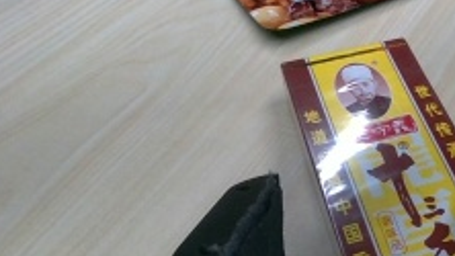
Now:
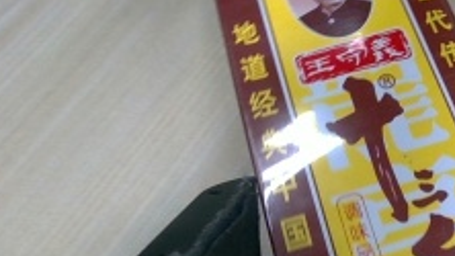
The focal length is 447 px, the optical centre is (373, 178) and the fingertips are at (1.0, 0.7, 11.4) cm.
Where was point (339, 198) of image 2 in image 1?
[378, 213]
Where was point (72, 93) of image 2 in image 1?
[182, 153]
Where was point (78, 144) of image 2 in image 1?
[188, 186]
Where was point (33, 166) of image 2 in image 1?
[157, 200]
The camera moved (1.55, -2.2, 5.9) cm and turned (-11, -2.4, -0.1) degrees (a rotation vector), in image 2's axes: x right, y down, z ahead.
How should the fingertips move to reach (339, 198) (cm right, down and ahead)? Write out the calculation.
Match in image 1: (378, 213)
Lens distortion: small
Corrected for the turn = (378, 213) rotated by (11, 2.4, 0.1) degrees = (397, 127)
Disparity in y = 127 − 198 = -71 px
Pixels from centre = 127 − 178 = -51 px
Depth = (focal length × move down − pixels from centre × move ahead) / disparity = (447 × (-2.2) − (-51) × 5.9) / (-71) = (-983.4 − (-300.9)) / (-71) = -682.5 / (-71) = 9.6 cm
Right of the camera = (x − centre x) × depth / focal length = (339 − 373) × 9.6 / 447 = -0.7 cm
Down from the camera = (y − centre y) × depth / focal length = (198 − 178) × 9.6 / 447 = 0.4 cm
From the fingertips = (right, down, depth) − fingertips = (-0.7, 0.4, 9.6) − (1.0, 0.7, 11.4) = (-1.7, -0.3, -1.8) cm
If I closed now, would that point be between the fingertips? yes
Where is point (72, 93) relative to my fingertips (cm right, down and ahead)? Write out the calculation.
Match in image 1: (182, 153)
Lens distortion: small
Corrected for the turn = (182, 153) rotated by (11, 2.4, 0.1) degrees = (199, 66)
Disparity in x = 199 − 72 = 127 px
Pixels from centre = 199 − 373 = -174 px
Depth = (focal length × move right − pixels from centre × move ahead) / disparity = (447 × 1.55 − (-174) × 5.9) / 127 = (692.85 − (-1026.6)) / 127 = 1719.45 / 127 = 13.5 cm
Right of the camera = (x − centre x) × depth / focal length = (72 − 373) × 13.5 / 447 = -9.1 cm
Down from the camera = (y − centre y) × depth / focal length = (93 − 178) × 13.5 / 447 = -2.6 cm
From the fingertips = (right, down, depth) − fingertips = (-9.1, -2.6, 13.5) − (1.0, 0.7, 11.4) = (-10.1, -3.3, 2.1) cm
If I closed now, would that point be between the fingertips? no
